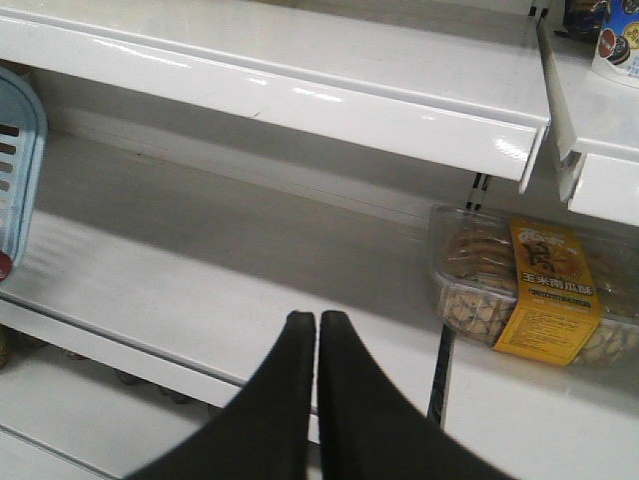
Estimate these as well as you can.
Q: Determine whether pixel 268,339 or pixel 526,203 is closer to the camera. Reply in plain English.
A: Of pixel 268,339 and pixel 526,203, the one in front from the camera's view is pixel 268,339.
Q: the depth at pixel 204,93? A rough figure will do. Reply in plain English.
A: The estimated depth of pixel 204,93 from the camera is 12 in.
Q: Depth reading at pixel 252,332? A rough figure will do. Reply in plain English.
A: From the lens, pixel 252,332 is about 20 in away.
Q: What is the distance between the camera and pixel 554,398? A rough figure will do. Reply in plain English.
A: Pixel 554,398 sits 19 in from the camera.
